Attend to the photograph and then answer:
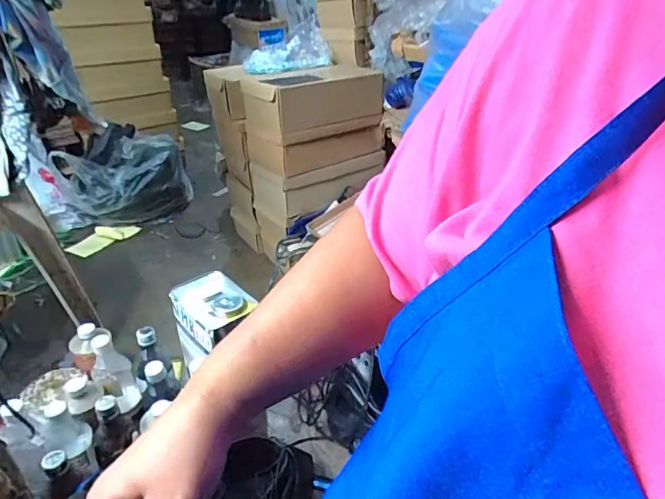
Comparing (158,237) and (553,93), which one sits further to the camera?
(158,237)

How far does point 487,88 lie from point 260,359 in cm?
21.1

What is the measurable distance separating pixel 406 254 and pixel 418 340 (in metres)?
0.092

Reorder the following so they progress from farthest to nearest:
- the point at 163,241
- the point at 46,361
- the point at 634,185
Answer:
the point at 163,241 → the point at 46,361 → the point at 634,185

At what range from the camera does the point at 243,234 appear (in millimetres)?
1435

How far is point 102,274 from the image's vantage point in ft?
4.207

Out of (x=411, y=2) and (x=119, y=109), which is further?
(x=119, y=109)

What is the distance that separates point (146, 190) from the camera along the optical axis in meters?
1.506

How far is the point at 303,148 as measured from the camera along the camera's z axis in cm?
111.7

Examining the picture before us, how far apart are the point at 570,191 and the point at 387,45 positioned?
1.121 m

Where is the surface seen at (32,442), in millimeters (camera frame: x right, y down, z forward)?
(-448, 288, 707)

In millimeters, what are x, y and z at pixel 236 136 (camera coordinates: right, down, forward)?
(-250, -294, 1228)

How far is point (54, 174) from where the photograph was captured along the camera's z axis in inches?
57.94

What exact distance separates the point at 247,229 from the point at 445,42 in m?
0.785

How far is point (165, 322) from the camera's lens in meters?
1.198

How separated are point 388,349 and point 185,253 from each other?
4.065 feet

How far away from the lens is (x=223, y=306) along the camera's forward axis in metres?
0.838

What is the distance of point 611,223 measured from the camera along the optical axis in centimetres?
15.9

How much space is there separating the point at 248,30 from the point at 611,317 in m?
2.385

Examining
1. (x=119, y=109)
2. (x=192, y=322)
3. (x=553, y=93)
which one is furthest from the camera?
(x=119, y=109)

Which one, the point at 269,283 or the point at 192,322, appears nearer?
the point at 192,322

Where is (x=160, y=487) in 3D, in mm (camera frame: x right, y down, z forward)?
(-96, 133, 265)

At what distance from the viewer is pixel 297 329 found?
325 millimetres
